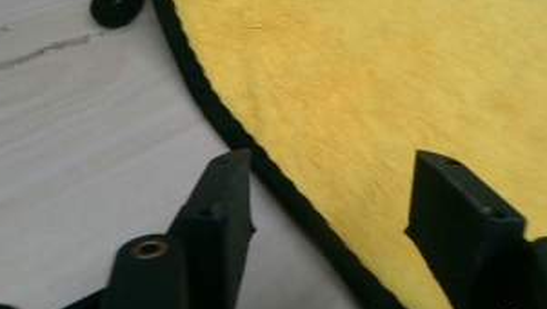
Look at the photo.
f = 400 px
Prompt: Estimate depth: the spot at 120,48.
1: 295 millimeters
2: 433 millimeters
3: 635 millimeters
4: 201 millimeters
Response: 4

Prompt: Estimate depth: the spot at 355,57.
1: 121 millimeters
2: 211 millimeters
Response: 2

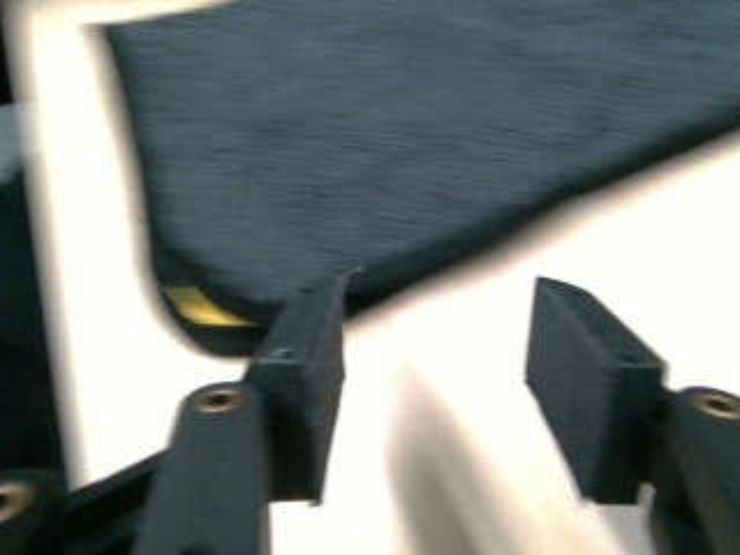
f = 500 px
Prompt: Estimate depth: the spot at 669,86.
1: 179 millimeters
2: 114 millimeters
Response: 1

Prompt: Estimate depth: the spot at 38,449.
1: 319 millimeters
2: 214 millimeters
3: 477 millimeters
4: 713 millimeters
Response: 2

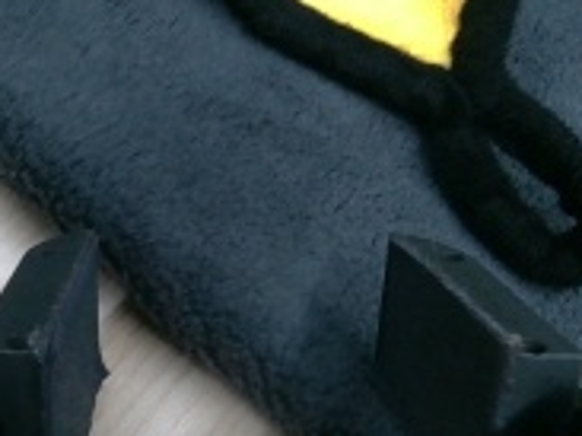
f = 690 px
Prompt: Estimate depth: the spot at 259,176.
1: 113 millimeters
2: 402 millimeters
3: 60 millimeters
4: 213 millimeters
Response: 1

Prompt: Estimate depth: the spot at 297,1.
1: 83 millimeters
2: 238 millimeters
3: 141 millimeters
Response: 3

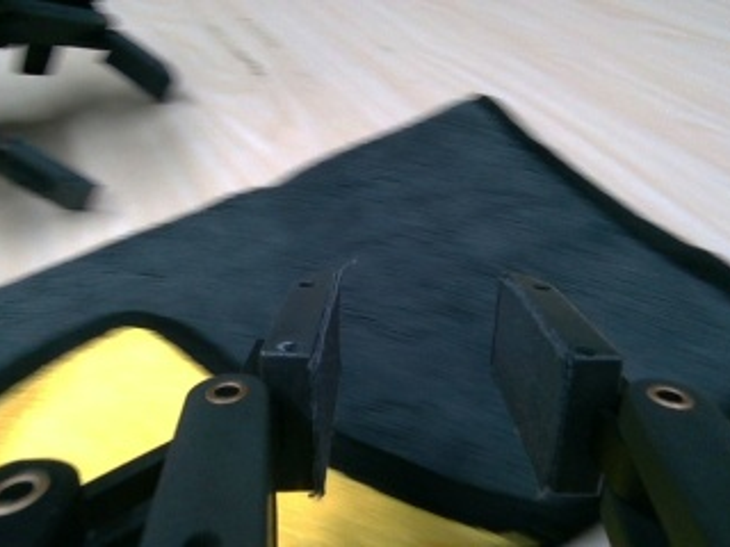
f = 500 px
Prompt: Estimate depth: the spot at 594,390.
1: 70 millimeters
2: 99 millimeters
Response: 1

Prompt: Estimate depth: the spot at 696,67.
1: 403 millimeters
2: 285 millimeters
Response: 2

